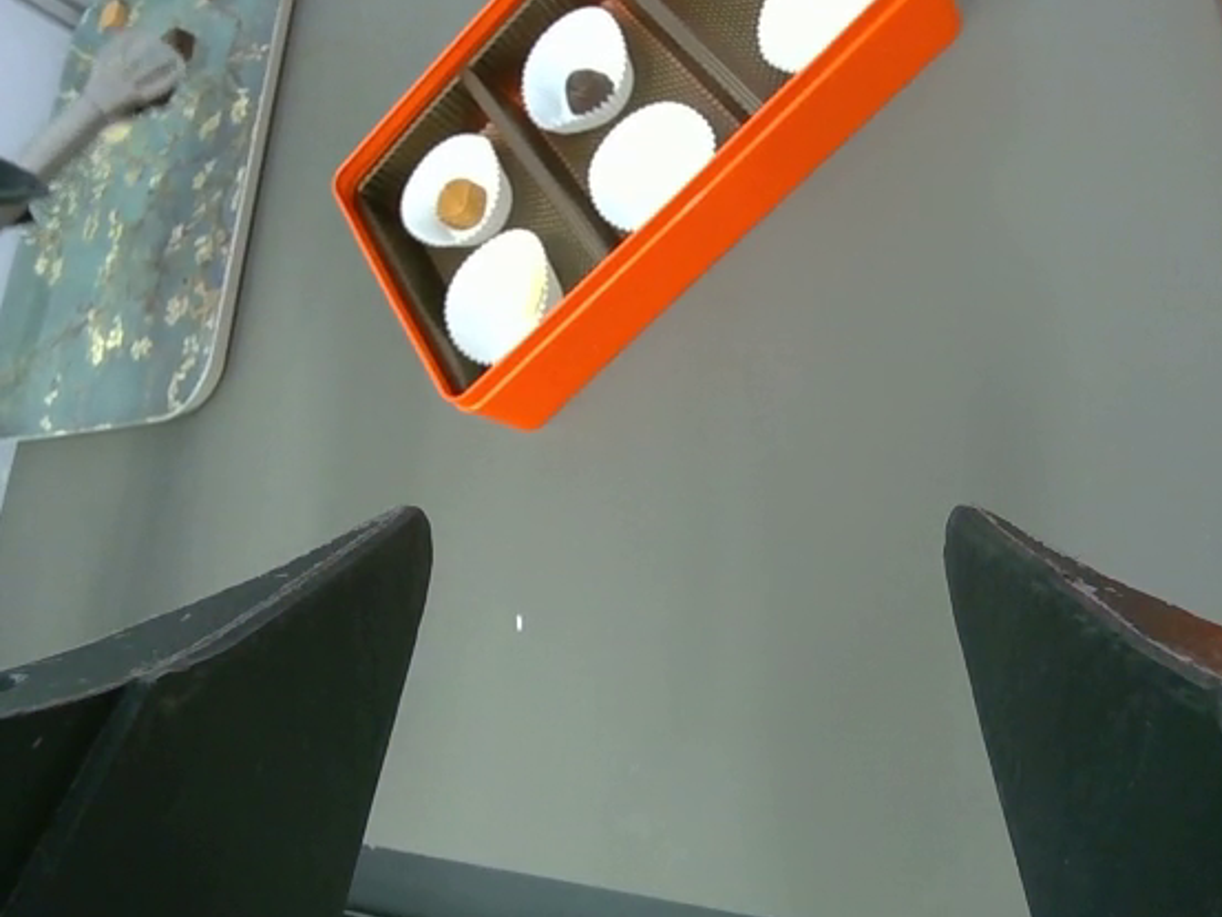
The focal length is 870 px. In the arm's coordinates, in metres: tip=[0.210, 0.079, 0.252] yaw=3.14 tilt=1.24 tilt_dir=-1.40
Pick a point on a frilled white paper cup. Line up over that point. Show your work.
Frilled white paper cup: at (586, 38)
Where the gripper would land: (956, 626)
Offset right in the image ≈ -0.173 m
Offset up in the image ≈ 0.334 m
Image right, in the arm's axes = (cos(yaw), sin(yaw)) = (cos(3.14), sin(3.14)) = (-1.000, 0.002)
Image up, in the arm's axes = (-sin(yaw), cos(yaw)) = (-0.002, -1.000)
Move = offset right · image right + offset up · image up = -0.173 · (-1.000, 0.002) + 0.334 · (-0.002, -1.000) = (0.172, -0.334) m
Goal = tip + move = (0.210, 0.079) + (0.172, -0.334) = (0.382, -0.255) m
Length of the move = √(0.172² + (-0.334)²) = 0.376 m
Lined up before the move (within 0.02 m)? 0.376 ≥ 0.02, so no
